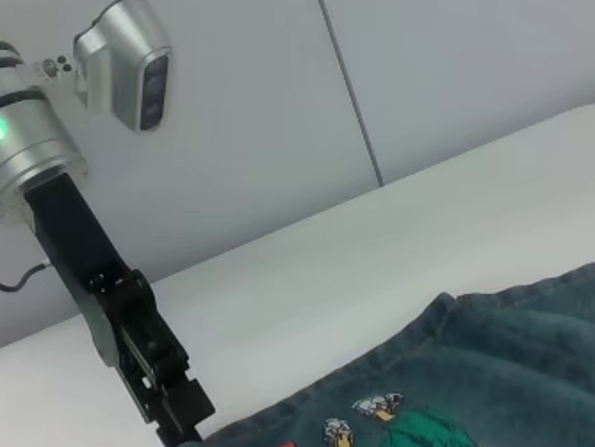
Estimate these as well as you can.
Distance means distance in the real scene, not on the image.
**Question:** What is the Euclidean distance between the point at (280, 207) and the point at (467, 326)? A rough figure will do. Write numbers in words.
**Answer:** Three hundred fifty-five millimetres.

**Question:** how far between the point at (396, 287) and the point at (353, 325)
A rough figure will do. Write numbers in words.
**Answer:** Fifty millimetres.

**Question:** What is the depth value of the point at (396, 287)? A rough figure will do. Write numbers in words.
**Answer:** Six hundred ninety-two millimetres.

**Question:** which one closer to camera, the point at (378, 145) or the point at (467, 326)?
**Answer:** The point at (467, 326).

